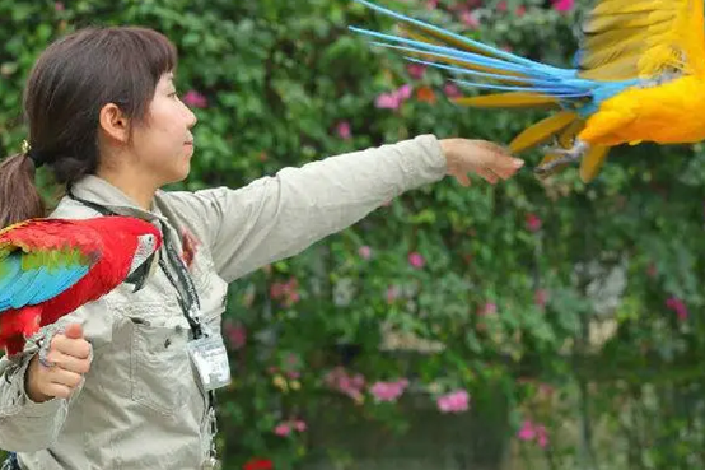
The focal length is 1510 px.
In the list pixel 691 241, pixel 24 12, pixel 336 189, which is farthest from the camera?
pixel 691 241

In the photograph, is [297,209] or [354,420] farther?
[354,420]

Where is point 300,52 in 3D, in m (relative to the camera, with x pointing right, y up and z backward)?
(-0.16, 0.58, -4.84)

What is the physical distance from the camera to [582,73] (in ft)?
6.43

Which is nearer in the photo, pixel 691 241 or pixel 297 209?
pixel 297 209

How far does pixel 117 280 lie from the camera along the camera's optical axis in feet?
5.03

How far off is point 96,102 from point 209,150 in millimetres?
2711

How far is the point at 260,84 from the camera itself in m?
4.72

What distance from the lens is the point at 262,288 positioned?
487 cm

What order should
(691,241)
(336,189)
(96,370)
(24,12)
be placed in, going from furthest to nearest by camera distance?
(691,241), (24,12), (336,189), (96,370)

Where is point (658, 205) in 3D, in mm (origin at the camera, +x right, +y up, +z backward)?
(1064, 101, -5297)

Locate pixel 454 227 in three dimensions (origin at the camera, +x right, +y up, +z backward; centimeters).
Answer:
(34, 3, -505)

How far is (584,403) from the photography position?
5.66m

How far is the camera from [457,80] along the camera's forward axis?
6.63 feet

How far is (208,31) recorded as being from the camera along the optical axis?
4670 mm

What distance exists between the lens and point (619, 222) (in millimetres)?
5248

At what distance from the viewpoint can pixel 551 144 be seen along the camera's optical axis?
202 centimetres

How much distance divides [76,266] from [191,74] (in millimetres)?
3253

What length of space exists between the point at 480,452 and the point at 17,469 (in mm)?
3749

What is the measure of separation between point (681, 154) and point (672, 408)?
1.09 m

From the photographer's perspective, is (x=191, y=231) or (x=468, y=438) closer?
(x=191, y=231)

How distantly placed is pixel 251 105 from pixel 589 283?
150 cm

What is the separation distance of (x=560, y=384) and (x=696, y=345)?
0.62 meters
